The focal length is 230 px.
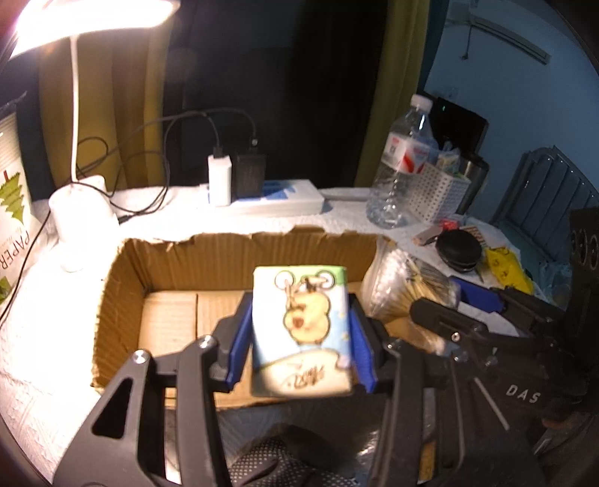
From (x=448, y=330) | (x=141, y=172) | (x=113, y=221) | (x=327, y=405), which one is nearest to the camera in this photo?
(x=448, y=330)

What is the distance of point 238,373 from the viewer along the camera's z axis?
75 mm

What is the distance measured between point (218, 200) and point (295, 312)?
0.773ft

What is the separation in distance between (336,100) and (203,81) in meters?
0.465

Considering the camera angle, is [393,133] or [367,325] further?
[393,133]

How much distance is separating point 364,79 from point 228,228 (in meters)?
0.798

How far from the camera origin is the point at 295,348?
0.091 m

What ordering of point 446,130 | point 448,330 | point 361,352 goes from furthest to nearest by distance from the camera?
point 446,130, point 448,330, point 361,352

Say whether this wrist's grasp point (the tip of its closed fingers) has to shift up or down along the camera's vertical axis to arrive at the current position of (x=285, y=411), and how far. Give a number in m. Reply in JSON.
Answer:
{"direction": "down", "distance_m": 0.099}

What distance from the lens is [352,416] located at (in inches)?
5.79

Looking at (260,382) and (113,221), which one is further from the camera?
(113,221)

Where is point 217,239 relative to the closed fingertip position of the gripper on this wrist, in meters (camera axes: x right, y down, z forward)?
(-0.067, -0.036, 0.054)

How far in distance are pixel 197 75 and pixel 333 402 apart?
0.718 metres

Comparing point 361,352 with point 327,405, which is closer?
point 361,352

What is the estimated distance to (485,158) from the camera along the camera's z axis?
1375 mm

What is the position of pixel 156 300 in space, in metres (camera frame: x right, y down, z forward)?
(-0.137, 0.057, 0.187)

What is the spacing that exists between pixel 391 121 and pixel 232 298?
93.5cm

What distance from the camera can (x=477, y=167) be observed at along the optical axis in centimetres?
37.3

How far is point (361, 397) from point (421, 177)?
0.410 meters

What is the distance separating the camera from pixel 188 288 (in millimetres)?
205

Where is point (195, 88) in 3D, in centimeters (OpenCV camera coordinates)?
(-27.7, -41.7, 47.5)

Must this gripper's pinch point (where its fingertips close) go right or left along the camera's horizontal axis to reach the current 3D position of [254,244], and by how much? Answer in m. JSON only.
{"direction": "left", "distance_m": 0.037}

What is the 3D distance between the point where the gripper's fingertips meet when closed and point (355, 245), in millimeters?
118

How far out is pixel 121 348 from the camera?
123 mm

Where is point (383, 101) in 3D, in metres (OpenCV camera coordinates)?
(0.343, -0.556, 0.738)

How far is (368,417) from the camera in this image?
0.480 feet

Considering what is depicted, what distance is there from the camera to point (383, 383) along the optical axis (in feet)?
0.210
